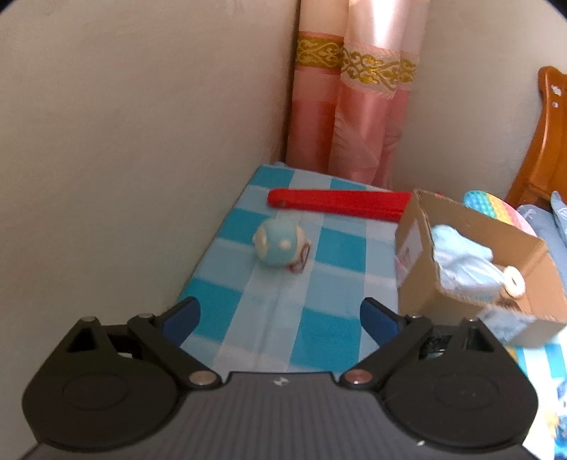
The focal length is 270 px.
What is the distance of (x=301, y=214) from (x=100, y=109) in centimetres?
25.9

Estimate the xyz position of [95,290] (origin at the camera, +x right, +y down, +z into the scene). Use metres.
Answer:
(-0.102, 0.029, 0.119)

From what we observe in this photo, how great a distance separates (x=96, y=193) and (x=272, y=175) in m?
0.296

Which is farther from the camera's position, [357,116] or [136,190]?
[357,116]

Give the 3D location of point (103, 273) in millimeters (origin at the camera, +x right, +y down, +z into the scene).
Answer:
(-99, 20, 124)

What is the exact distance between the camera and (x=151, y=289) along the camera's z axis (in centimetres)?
17.9

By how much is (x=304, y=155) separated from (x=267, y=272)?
0.340 m

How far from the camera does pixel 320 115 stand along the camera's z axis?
0.459m

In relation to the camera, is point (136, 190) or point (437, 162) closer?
point (136, 190)

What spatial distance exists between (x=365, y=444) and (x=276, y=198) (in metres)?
0.302

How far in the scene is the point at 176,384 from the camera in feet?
0.199

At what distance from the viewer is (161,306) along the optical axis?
0.649ft

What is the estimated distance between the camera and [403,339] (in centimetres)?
7.5

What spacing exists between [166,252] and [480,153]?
119.8 cm

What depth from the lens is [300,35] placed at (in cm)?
36.6

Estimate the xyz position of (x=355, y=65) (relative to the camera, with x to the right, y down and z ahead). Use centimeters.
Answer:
(11.7, -26.6, 33.1)

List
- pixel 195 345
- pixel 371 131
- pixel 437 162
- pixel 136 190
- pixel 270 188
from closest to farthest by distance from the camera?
1. pixel 136 190
2. pixel 195 345
3. pixel 270 188
4. pixel 371 131
5. pixel 437 162

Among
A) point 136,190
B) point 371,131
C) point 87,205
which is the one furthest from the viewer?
point 371,131

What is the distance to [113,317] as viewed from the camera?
13.8 centimetres

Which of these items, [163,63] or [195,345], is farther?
[195,345]

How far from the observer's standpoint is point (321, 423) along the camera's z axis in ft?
0.150

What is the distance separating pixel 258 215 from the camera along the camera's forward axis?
31.6 cm

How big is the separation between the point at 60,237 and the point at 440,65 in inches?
43.51
